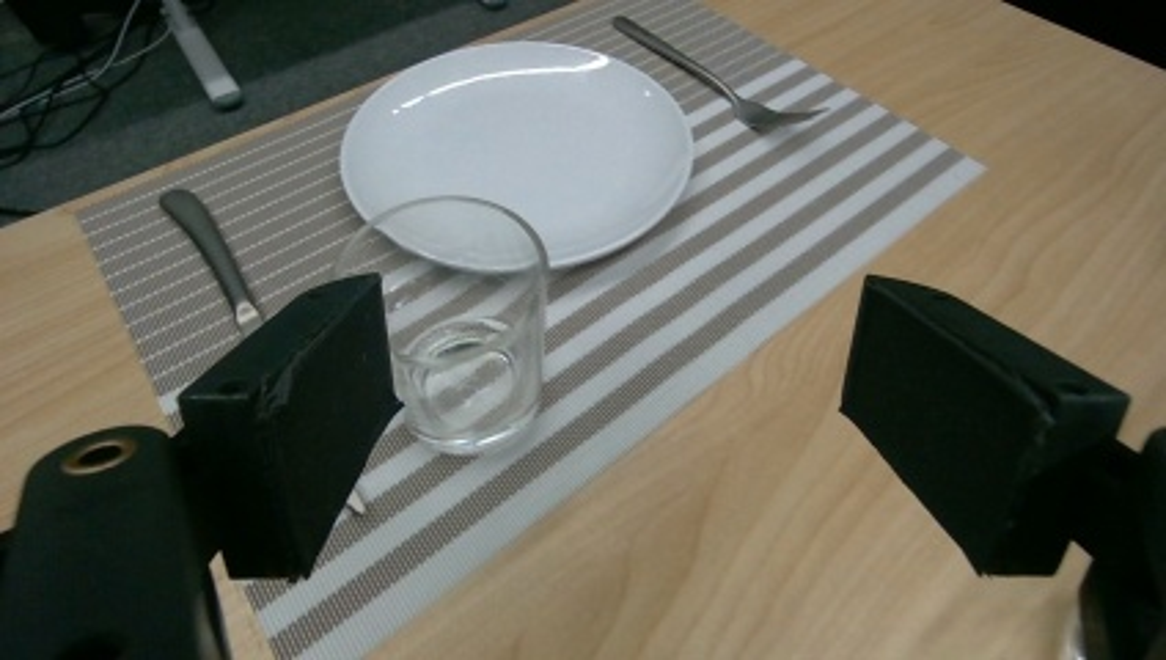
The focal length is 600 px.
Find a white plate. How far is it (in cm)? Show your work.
Position in the image: (529, 125)
Edge pixels: (363, 106), (683, 186)
Apparent size = sqrt((683 - 363)**2 + (186 - 106)**2) = 330 px
Real size ~ 20.2 cm
Distance = focal length * real size / apparent size = 600 * 20.2 / 330 = 36.7 cm
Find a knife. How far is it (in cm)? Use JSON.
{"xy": [180, 202], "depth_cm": 32.9}
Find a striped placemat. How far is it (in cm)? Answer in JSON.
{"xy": [807, 196], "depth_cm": 35.0}
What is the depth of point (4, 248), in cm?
31.9
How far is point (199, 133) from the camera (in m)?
1.435
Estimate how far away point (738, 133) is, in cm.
38.3
